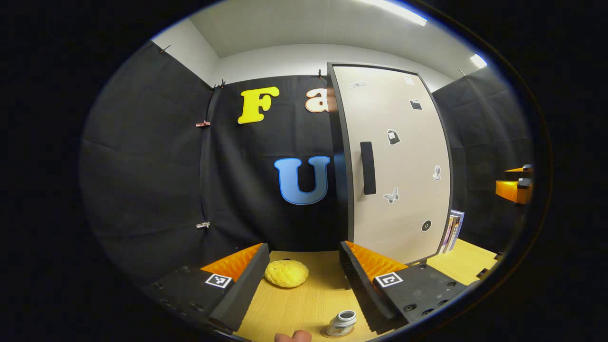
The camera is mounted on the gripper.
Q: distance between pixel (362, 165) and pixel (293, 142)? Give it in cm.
57.1 cm

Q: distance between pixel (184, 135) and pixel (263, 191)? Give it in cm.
62.0 cm

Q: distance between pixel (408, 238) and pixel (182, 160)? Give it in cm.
110.4 cm

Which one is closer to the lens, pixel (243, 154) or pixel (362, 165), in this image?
pixel (362, 165)

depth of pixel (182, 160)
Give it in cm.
64.5 cm

